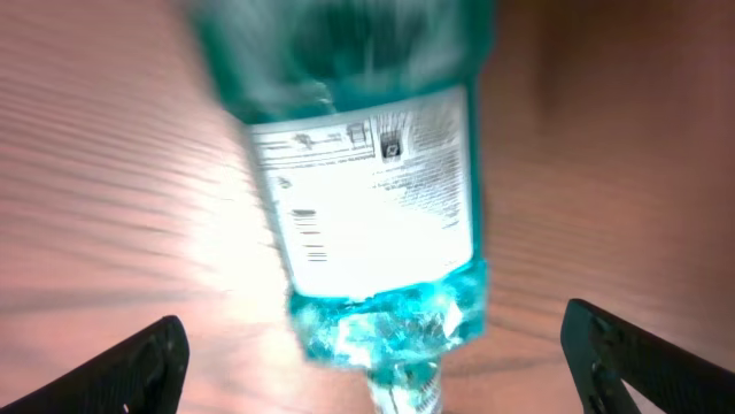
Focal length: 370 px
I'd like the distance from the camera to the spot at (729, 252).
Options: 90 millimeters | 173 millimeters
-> 173 millimeters
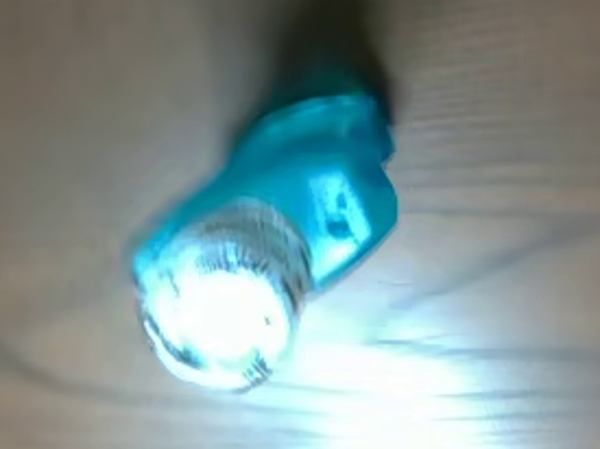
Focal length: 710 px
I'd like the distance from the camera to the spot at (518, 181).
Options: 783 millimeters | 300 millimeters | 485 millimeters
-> 300 millimeters
